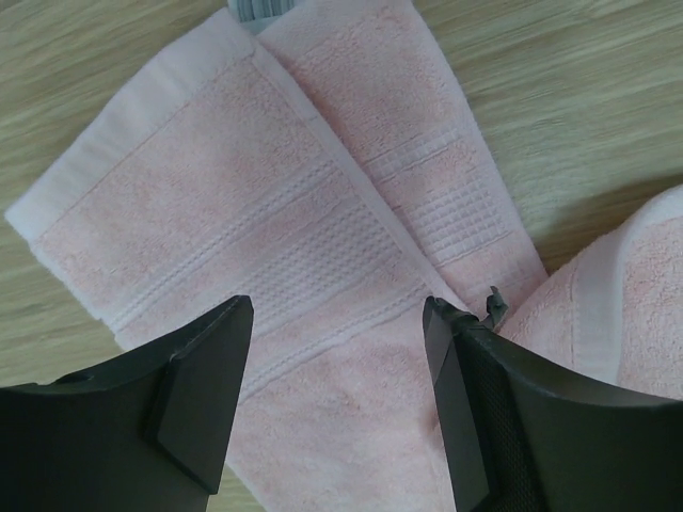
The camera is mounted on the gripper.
How far is the surface at column 16, row 126 from where the picture was taken? In centimeters, please. A rough figure will do. Leave out the unit. 19
Check if the surface at column 44, row 333 is closer to camera than the surface at column 479, row 400. Reply YES or NO. NO
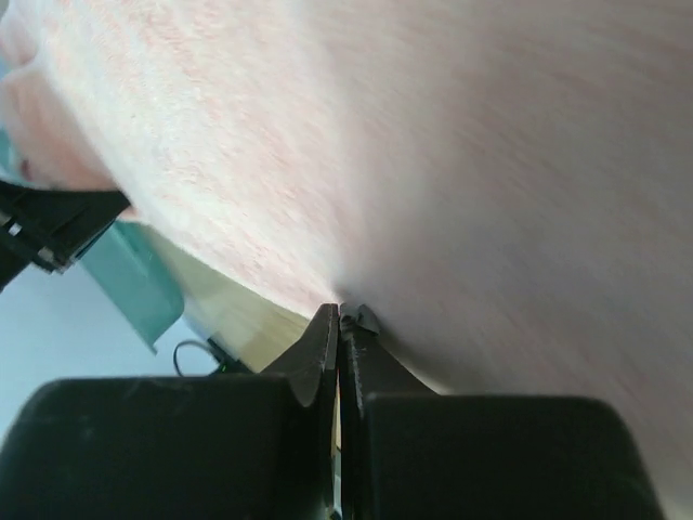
How far is the surface at column 556, row 280 from where the picture was taken? In centimeters, please. A rough figure will do. Leave out the unit. 8
Check if the surface at column 472, row 79 is closer to camera than the surface at column 172, row 189. Reply YES or NO. YES
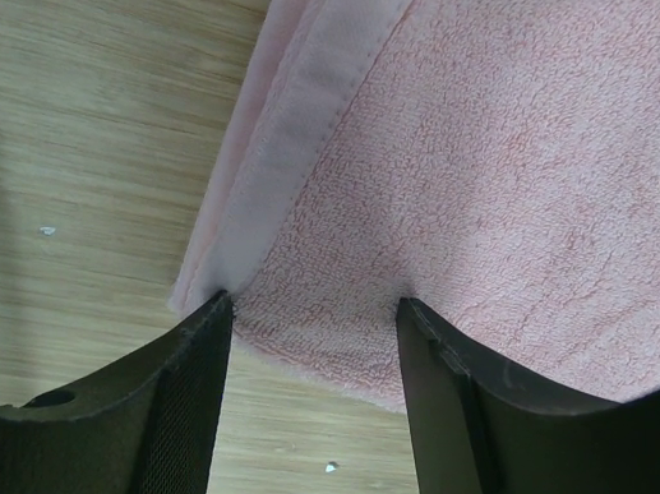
How far is the surface at column 559, row 93 from where the picture was taken? In centimeters, please. A rough figure will do. Leave out the unit. 14
Check if the surface at column 35, row 164 is closer to camera than the surface at column 120, row 418. Reply YES or NO. NO
